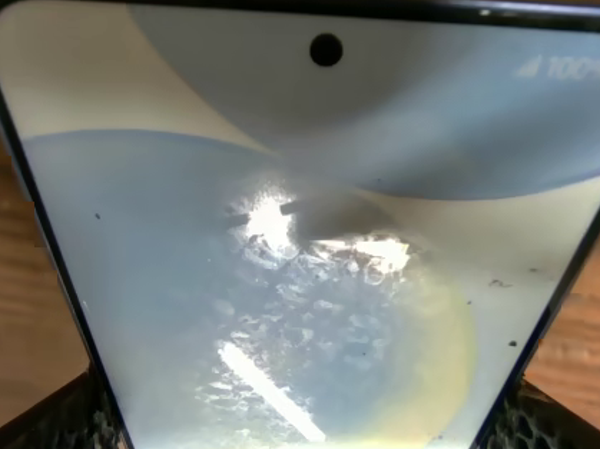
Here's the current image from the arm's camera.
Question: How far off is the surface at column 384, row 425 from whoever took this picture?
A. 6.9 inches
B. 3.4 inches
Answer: B. 3.4 inches

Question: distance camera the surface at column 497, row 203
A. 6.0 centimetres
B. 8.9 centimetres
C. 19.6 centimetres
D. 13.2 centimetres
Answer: A. 6.0 centimetres

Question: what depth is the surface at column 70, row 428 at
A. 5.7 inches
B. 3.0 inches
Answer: B. 3.0 inches

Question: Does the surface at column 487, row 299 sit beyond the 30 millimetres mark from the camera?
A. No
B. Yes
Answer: B. Yes

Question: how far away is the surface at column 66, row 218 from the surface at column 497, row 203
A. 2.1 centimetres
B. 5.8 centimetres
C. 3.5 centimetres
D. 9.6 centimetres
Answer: B. 5.8 centimetres

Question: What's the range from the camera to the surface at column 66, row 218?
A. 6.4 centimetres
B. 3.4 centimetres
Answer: A. 6.4 centimetres

